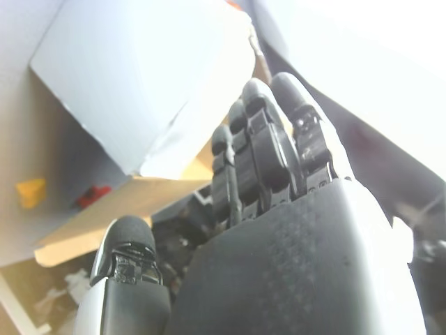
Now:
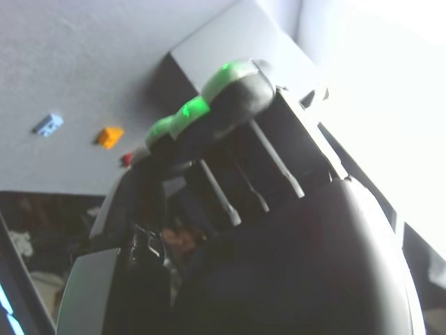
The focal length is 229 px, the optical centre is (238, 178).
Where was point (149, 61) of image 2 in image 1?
[7, 89]
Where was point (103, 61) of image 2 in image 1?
out of view
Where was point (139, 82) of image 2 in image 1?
[16, 120]
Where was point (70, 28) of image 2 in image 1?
out of view
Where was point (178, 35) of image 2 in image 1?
[26, 38]
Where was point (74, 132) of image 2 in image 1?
out of view
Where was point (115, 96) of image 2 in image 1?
out of view
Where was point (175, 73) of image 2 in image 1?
hidden
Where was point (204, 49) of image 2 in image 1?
[66, 45]
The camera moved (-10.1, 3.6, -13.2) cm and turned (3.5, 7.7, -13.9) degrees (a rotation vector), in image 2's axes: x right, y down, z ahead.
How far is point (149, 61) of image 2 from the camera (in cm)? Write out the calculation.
Same point in image 1: (7, 89)
Lens distortion: too large to triangulate
Depth ≈ 32.5 cm
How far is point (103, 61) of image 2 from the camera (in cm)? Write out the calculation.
Same point in image 1: out of view, so can't triangulate
Depth ≈ 28.3 cm
